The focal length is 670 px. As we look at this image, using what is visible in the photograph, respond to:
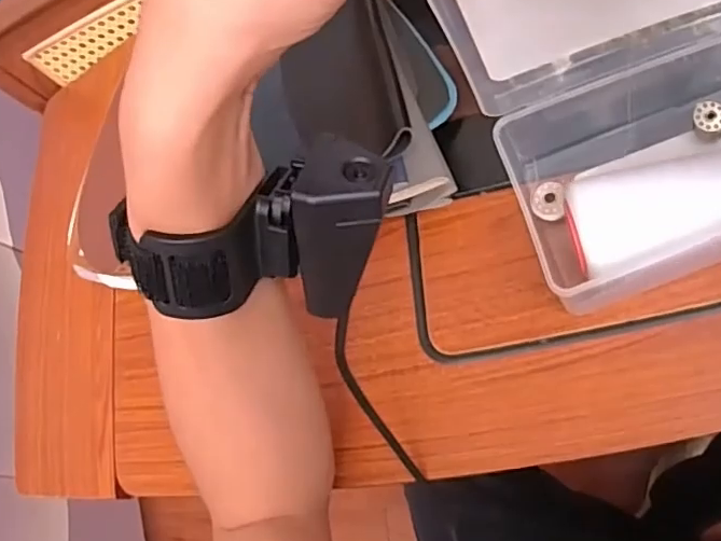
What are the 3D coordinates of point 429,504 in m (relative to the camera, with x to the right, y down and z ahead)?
(0.067, 0.242, 0.651)

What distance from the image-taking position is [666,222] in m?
0.303

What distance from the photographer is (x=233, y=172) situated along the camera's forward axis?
0.689 feet

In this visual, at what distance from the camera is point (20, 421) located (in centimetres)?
55.5

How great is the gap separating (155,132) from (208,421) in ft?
0.450

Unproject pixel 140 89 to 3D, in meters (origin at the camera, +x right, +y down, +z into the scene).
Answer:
(-0.063, -0.050, 0.175)

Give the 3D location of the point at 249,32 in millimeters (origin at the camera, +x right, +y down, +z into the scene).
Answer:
(-30, -62, 164)

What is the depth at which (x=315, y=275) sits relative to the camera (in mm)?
248

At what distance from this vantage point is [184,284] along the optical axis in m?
0.214

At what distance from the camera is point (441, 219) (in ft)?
1.338

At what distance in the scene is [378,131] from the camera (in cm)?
35.7

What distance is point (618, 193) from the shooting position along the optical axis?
30.8 cm

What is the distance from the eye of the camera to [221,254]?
216 mm
